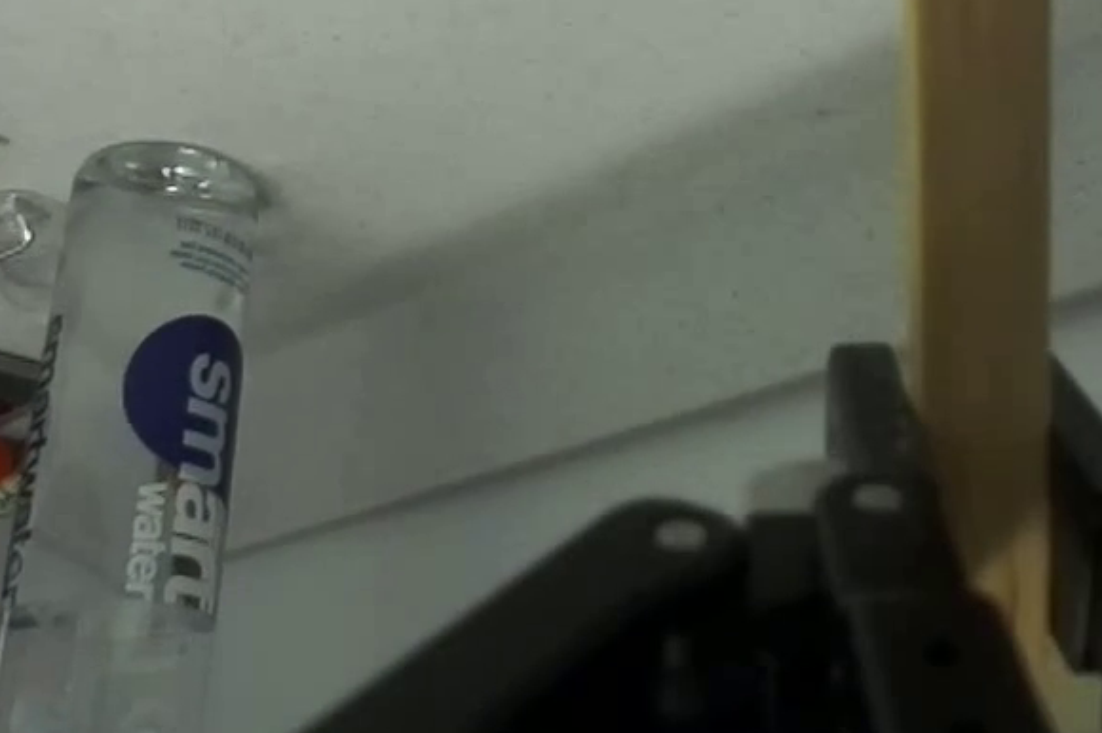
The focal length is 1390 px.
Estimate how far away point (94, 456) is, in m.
0.491
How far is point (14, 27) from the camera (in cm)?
48.0
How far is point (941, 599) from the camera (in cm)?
10.4
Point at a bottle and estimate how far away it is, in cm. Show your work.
Pixel: (133, 424)
Endpoints: (12, 526), (219, 555)
Size in pixels = √((219 − 12)² + (555 − 526)²) = 209 px
Real size ≈ 7.0 cm
Depth = focal length × real size ÷ size in pixels = 1390 × 7.0 ÷ 209 = 46.6 cm
